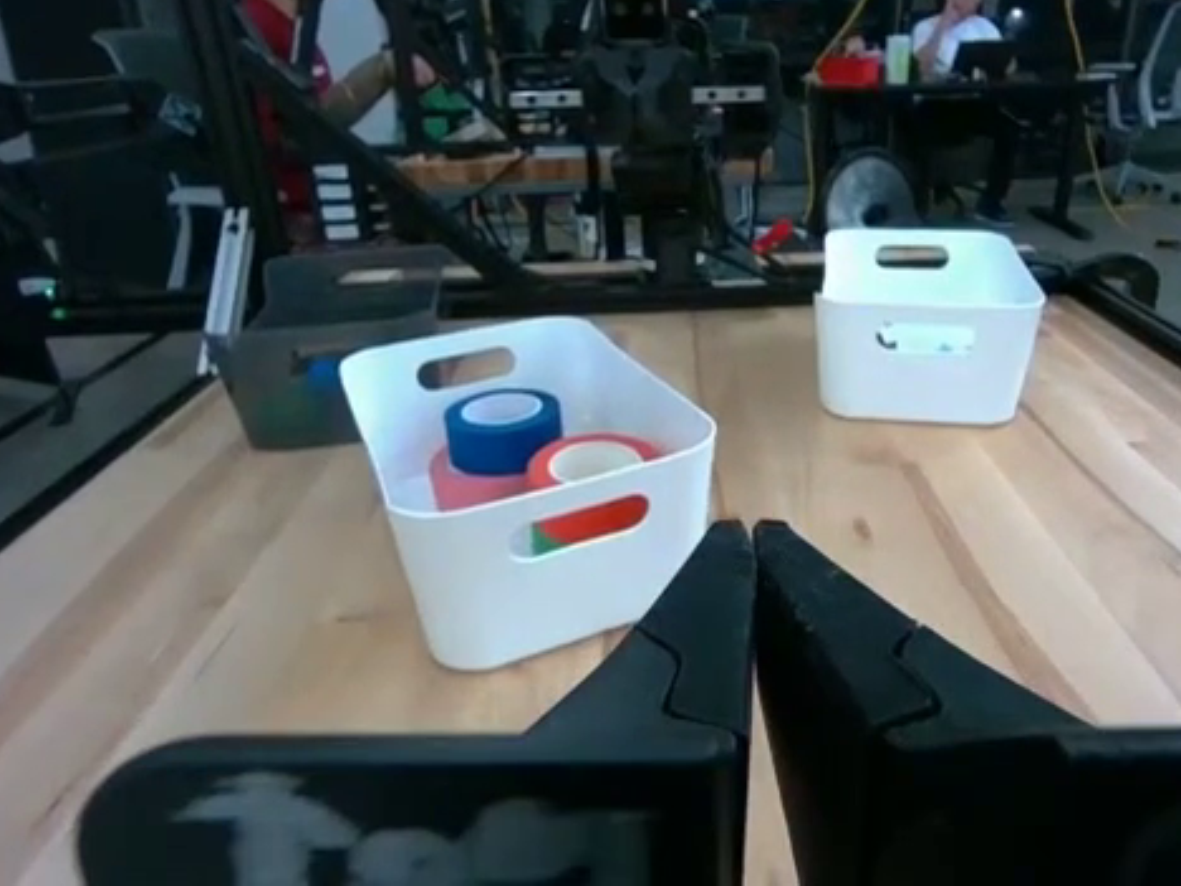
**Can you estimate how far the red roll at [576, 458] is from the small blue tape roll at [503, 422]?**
4.9 cm

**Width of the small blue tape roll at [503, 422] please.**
5.7 cm

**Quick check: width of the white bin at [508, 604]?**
13.6 cm

